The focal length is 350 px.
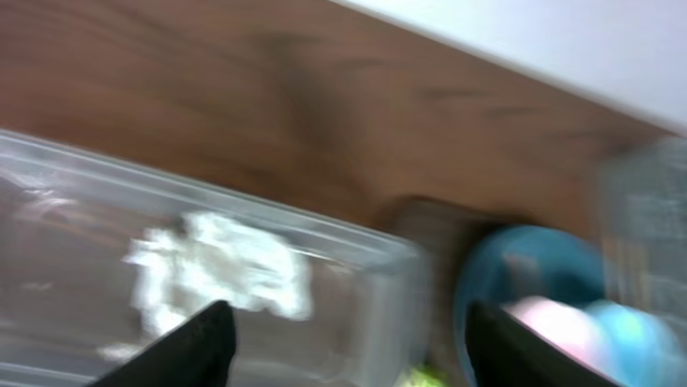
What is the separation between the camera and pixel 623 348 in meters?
0.328

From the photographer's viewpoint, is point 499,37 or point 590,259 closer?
point 590,259

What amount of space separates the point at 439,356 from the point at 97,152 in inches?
14.78

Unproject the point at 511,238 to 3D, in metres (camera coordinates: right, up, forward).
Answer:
(0.173, -0.046, 0.363)

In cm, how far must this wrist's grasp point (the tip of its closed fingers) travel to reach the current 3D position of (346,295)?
24.7

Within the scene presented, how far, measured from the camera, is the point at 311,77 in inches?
15.72

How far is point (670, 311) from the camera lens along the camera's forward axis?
367 millimetres

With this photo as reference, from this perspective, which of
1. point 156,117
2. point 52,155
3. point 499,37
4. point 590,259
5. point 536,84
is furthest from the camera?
point 536,84

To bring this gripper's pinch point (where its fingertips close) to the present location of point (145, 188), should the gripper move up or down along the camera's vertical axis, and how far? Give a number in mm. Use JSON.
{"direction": "up", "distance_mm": 38}

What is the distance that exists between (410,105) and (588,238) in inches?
11.27

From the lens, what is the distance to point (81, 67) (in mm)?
330

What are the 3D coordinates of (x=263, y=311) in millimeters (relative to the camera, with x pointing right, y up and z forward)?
(-73, -103, 306)

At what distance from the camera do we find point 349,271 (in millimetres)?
342

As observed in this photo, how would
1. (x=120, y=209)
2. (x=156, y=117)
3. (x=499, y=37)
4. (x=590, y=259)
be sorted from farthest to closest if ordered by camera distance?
1. (x=499, y=37)
2. (x=590, y=259)
3. (x=156, y=117)
4. (x=120, y=209)

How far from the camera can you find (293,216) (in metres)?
0.255

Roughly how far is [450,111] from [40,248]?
438 millimetres

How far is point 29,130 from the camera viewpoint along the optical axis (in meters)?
0.300

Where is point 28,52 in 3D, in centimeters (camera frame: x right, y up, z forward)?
(-29.4, 13.1, 32.0)

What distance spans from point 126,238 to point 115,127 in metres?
0.107

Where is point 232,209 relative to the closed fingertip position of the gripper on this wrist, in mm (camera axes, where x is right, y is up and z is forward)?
(-83, 23, 161)

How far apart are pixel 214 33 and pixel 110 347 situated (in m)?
0.319

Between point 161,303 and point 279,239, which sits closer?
point 161,303

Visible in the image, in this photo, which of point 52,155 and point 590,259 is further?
point 590,259

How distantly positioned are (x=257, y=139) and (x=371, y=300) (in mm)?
197

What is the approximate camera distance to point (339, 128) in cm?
39.0

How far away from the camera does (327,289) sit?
33.1cm

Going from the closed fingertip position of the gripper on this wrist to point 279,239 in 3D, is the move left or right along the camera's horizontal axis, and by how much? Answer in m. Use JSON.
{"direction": "left", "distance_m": 0.056}
